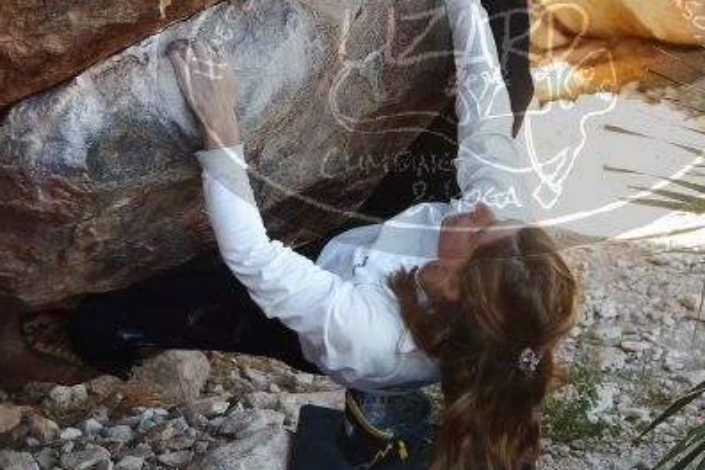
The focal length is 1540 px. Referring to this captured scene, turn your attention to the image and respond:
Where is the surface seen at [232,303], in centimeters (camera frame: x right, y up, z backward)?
(-24, -14, -309)

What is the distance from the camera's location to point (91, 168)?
276 cm

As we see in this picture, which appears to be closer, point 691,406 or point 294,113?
point 294,113

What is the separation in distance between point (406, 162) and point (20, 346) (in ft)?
3.14

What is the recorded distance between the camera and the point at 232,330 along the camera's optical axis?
3.10 m

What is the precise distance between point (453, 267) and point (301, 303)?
278 millimetres

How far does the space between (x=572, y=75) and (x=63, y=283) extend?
1291mm

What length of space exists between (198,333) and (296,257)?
49cm

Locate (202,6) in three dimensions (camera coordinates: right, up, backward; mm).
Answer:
(-256, 392, -2669)

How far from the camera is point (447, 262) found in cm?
277

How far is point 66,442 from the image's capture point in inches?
142

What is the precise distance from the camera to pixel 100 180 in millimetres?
2780

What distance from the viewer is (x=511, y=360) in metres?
2.79

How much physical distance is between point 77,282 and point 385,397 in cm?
66

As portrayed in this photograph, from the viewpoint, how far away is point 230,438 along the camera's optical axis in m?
3.64

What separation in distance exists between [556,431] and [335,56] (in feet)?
4.02

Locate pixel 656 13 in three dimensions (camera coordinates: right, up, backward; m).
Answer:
(0.89, 0.65, -4.45)

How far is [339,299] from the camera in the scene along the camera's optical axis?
275cm

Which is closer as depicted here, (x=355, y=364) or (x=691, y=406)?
(x=355, y=364)

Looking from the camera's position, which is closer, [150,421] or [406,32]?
[406,32]

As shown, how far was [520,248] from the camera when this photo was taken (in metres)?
2.71
